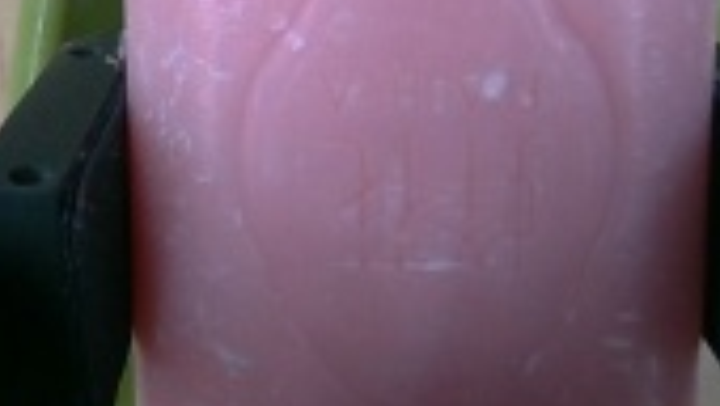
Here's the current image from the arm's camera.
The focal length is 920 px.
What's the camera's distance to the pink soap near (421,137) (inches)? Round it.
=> ~3 in
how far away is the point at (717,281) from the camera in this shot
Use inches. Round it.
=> ~3 in
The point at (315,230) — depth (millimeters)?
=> ~69 mm
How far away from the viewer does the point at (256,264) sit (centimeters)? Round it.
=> ~7 cm
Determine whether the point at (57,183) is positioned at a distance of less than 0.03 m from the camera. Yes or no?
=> no
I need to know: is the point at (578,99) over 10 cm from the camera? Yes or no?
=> no
